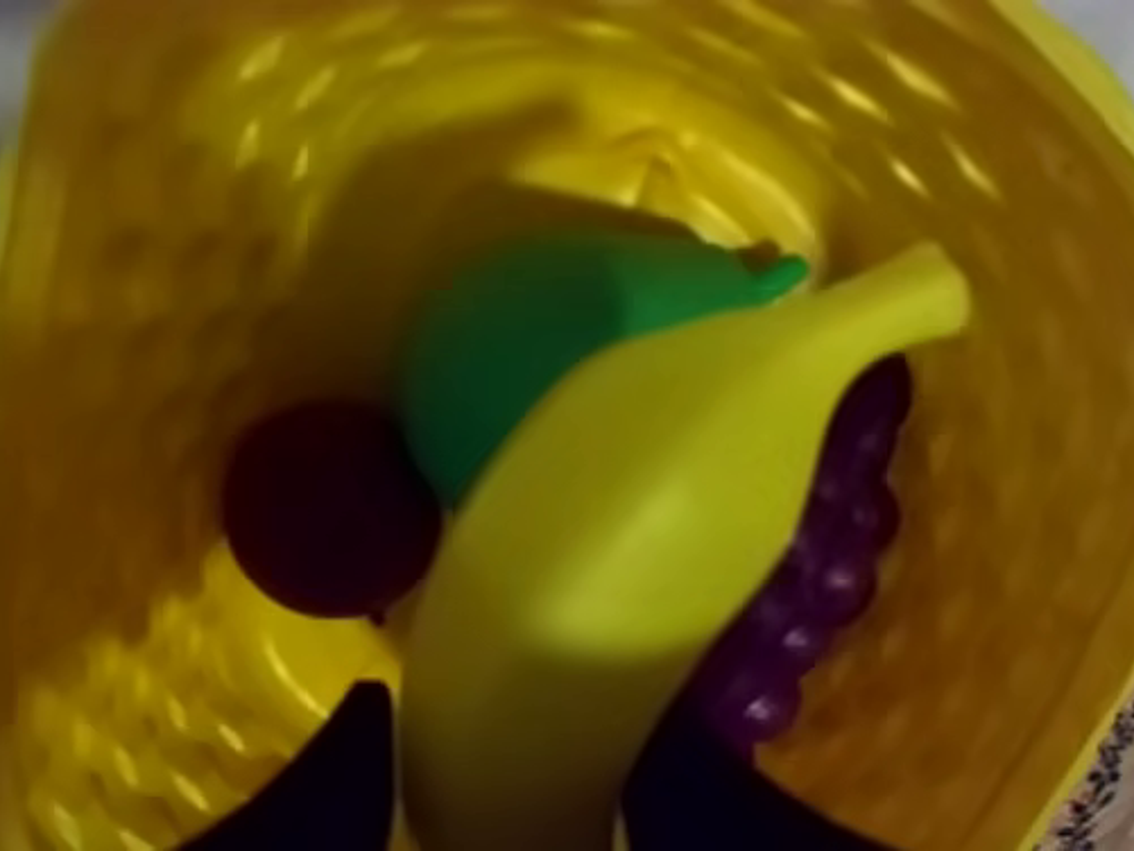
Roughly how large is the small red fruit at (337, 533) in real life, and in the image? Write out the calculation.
True size ≈ 5.0 cm
Edge pixels: (272, 412), (382, 615)
Size in the image = √((382 - 272)² + (615 - 412)²) = 231 px
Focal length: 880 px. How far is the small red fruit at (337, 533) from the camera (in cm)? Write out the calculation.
Distance from the camera = focal length · true size / size in the image = 880 · 5.0 / 231 = 19.0 cm
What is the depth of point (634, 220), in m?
0.193
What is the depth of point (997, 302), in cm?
15.6
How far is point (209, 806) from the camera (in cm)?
18.3
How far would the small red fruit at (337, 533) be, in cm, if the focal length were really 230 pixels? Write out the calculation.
Distance from the camera = focal length · true size / size in the image = 230 · 5.0 / 231 = 5.0 cm
